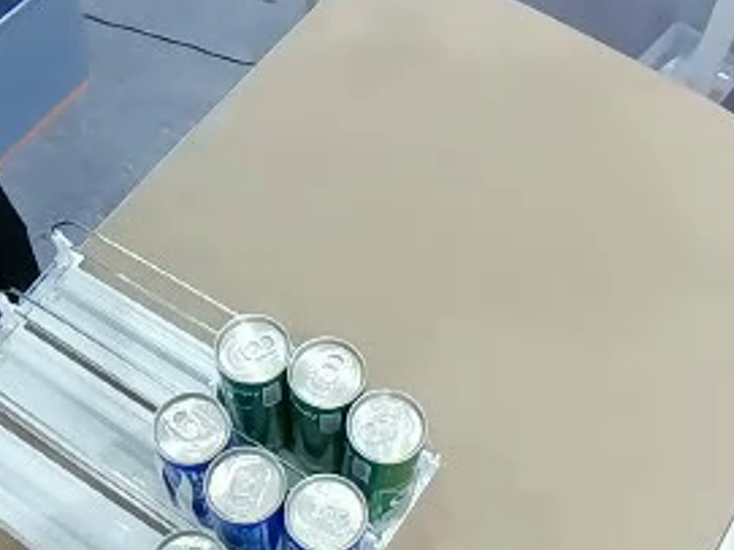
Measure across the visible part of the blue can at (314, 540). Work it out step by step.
True size ≈ 4.6 cm
Edge pixels: (285, 540), (361, 540)
Apparent size = 361 − 285 = 76 px
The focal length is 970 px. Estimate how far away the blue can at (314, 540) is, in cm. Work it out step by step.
Distance from the camera = focal length × true size ÷ apparent size = 970 × 4.6 ÷ 76 = 58.7 cm
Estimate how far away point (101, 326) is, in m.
0.813
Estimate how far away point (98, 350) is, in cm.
80.3
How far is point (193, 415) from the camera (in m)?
0.626
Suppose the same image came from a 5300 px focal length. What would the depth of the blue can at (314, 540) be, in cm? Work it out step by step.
Distance from the camera = focal length × true size ÷ apparent size = 5300 × 4.6 ÷ 76 = 320.8 cm
